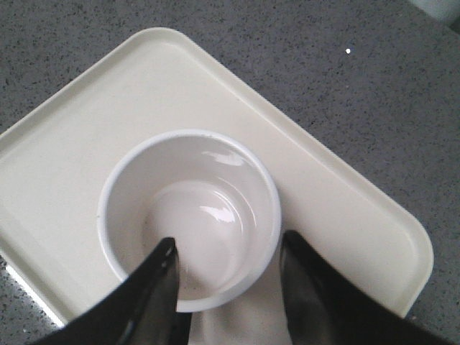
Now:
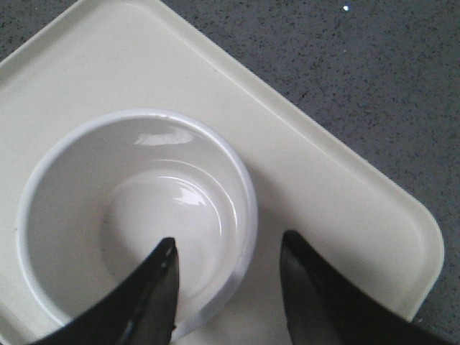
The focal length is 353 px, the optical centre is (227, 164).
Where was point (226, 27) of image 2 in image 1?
[247, 65]
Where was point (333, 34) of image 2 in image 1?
[337, 72]
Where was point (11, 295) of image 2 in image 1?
[63, 283]
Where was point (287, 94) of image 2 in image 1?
[298, 121]
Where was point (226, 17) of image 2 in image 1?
[247, 56]
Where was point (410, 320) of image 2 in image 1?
[403, 316]
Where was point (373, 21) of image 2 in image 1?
[371, 63]
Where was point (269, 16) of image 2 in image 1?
[284, 56]
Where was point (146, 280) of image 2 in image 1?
on the gripper
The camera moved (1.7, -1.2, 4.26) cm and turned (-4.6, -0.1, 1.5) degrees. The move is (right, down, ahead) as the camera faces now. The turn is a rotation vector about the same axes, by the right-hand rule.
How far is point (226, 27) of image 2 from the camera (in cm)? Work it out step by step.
Same point in image 1: (247, 65)
Lens distortion: small
Without the rotation = (247, 65) rotated by (4.6, 0.1, -1.5) degrees = (245, 33)
Parallax in x = 245 - 226 = 19 px
Pixels from centre = 245 - 227 = 18 px
Depth = (focal length · move right - pixels from centre · move ahead) / parallax = (353 · 1.7 - 18 · 4.26) / 19 = (600.1 - 76.68) / 19 = 523.42 / 19 = 27.5 cm
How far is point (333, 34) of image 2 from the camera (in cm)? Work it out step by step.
Same point in image 1: (337, 72)
Lens distortion: small
Without the rotation = (337, 72) rotated by (4.6, 0.1, -1.5) degrees = (338, 38)
Parallax in x = 338 - 333 = 5 px, too small to triangulate
Estimated depth ≈ 28.3 cm
